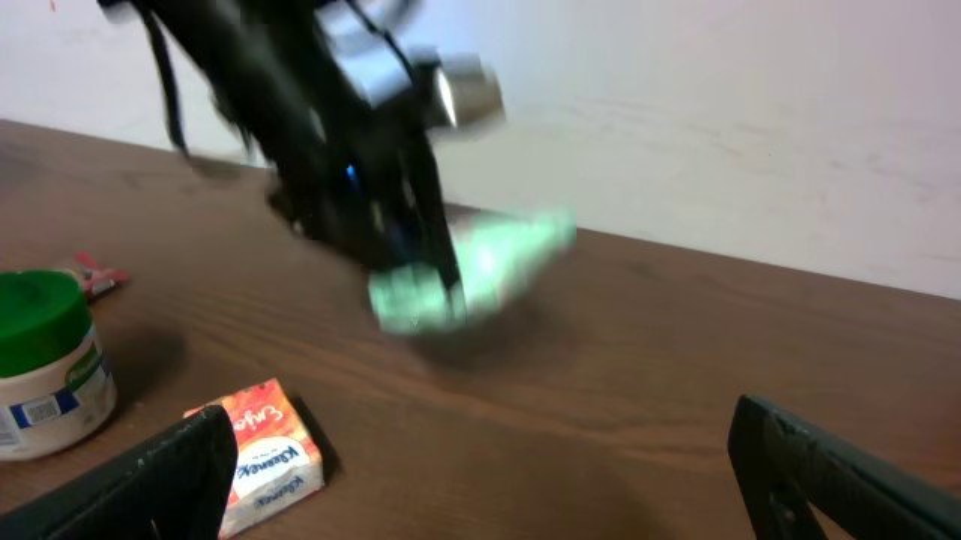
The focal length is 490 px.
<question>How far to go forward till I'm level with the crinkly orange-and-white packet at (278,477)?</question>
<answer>approximately 9.9 cm</answer>
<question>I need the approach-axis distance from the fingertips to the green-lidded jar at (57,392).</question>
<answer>approximately 12.3 cm</answer>
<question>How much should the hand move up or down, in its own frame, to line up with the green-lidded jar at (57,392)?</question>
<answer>down 8.8 cm</answer>
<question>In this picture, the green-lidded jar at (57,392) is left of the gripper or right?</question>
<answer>left</answer>
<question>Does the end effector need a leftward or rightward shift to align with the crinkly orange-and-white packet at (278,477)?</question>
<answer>left</answer>
